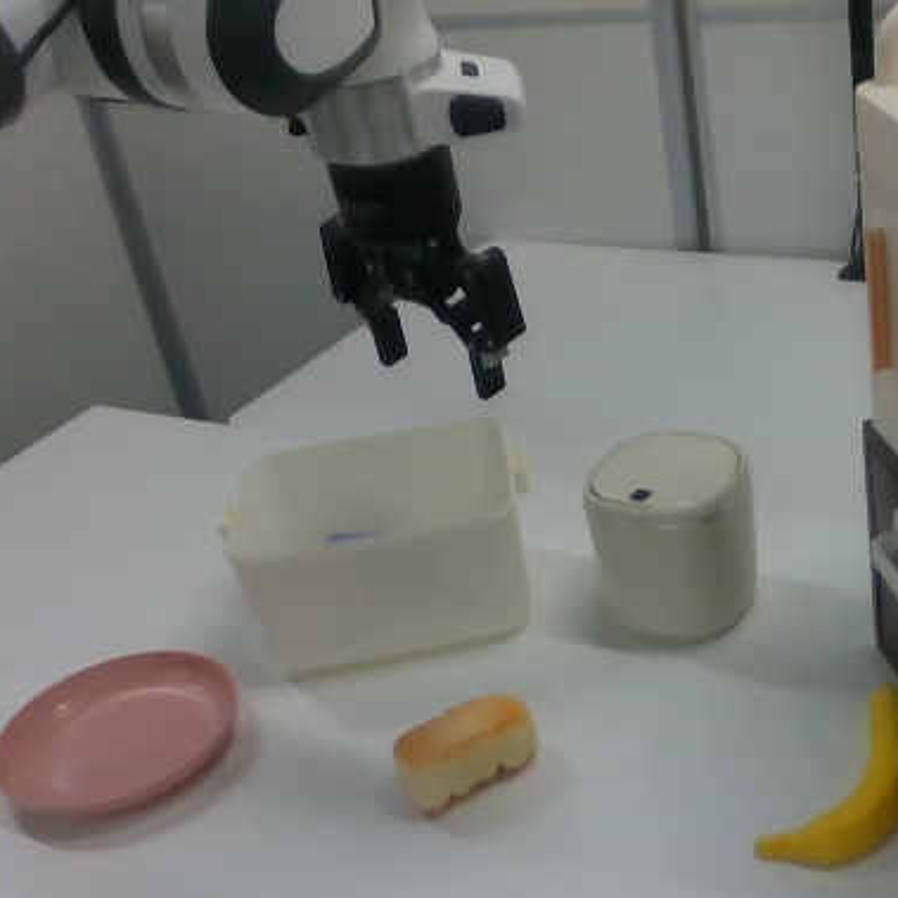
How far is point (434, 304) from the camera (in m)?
0.906
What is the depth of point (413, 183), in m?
0.854
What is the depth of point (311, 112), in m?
0.828
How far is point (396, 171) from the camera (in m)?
0.852
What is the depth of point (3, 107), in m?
0.722
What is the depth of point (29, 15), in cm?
72.9
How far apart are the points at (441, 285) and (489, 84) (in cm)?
12.9
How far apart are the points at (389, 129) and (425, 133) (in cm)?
2.1
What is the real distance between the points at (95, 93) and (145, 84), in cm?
4.4
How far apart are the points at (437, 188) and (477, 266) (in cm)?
5.2
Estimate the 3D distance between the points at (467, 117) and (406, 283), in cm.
11.8
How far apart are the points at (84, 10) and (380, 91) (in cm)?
15.7
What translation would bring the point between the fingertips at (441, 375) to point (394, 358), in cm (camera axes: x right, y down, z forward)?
-3.6, -1.4, 2.0
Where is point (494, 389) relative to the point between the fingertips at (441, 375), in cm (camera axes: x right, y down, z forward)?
4.0, 1.4, -3.8
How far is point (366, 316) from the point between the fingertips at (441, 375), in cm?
6.4
